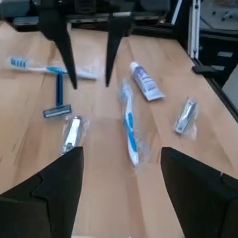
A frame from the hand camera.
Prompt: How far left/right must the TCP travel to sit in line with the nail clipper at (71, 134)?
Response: Roughly 5.4 cm to the left for the nail clipper at (71, 134).

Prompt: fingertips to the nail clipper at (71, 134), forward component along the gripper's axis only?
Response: 16.0 cm in the pointing direction.

